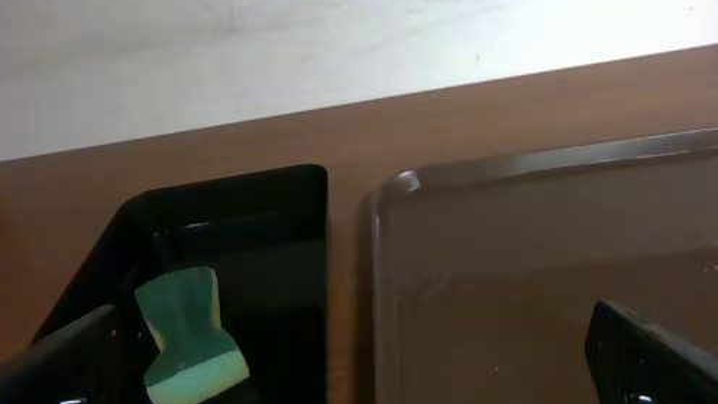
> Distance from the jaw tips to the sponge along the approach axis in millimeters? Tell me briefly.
That'd be 117 mm.
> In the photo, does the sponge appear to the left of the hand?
Yes
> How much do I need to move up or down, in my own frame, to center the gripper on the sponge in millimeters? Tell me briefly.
The sponge is 150 mm down.
